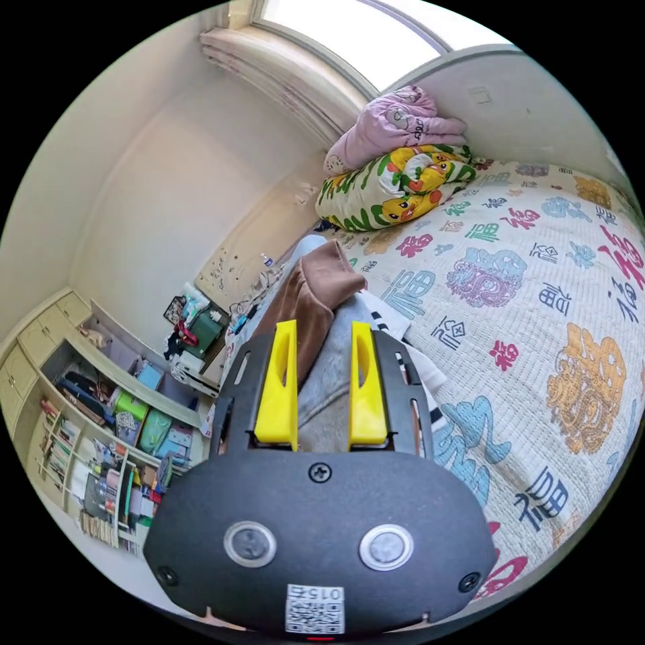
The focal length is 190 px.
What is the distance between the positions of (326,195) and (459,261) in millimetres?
1127

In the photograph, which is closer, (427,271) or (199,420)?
(427,271)

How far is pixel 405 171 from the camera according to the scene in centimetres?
56.5

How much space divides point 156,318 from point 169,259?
0.851m

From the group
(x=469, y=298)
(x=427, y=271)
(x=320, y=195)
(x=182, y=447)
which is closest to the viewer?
(x=469, y=298)

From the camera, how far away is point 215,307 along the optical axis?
2.035 meters

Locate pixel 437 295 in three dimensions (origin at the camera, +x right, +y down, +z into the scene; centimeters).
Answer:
(27.3, -7.8, 41.0)

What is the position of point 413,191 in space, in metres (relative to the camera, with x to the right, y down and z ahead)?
(0.362, -0.548, 0.603)

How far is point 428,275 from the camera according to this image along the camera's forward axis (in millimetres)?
465

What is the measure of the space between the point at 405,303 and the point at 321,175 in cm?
201.0

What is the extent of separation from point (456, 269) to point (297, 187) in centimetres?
197.6

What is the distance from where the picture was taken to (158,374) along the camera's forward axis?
2.157 meters

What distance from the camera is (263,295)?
1659 millimetres

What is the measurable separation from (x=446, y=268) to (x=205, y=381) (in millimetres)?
2428

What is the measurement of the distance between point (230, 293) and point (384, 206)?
1.903 metres

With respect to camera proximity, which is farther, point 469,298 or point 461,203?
point 461,203

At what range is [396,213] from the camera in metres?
0.665

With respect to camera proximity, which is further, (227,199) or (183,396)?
(183,396)

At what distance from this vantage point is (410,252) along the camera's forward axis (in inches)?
22.94

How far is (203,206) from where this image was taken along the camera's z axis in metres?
1.584

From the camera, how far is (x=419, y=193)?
61.2 centimetres

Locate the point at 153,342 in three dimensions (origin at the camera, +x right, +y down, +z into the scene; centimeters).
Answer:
(-245.5, 22.0, 207.7)

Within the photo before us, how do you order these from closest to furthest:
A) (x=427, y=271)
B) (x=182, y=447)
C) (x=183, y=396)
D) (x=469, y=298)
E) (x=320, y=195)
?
(x=469, y=298) → (x=427, y=271) → (x=320, y=195) → (x=182, y=447) → (x=183, y=396)
